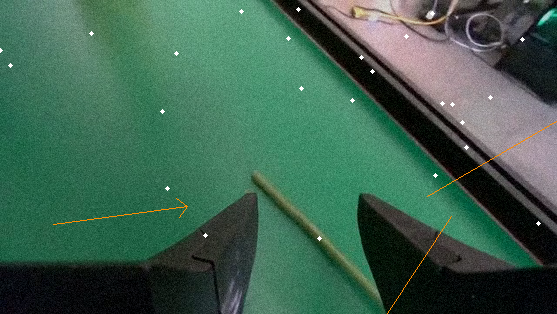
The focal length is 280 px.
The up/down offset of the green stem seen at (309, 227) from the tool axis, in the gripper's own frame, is twenty-nine millimetres down.
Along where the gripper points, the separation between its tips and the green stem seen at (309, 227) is twenty-nine millimetres.
